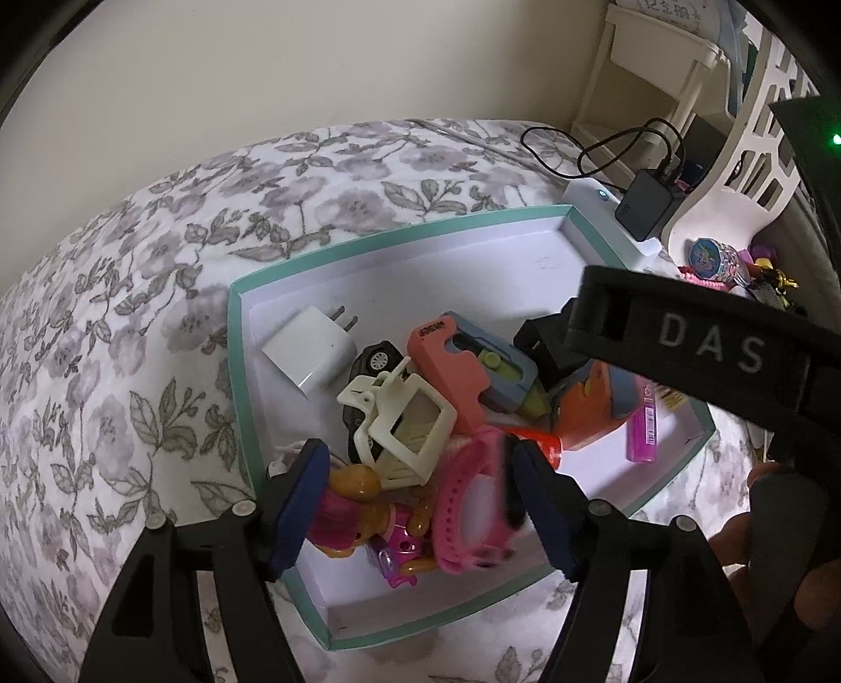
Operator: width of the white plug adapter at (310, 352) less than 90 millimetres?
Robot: yes
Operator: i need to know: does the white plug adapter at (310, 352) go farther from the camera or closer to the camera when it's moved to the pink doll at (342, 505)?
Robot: closer
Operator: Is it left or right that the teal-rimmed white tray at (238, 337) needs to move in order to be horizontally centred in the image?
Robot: right
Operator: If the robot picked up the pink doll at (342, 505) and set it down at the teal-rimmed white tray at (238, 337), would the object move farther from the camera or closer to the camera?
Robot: farther
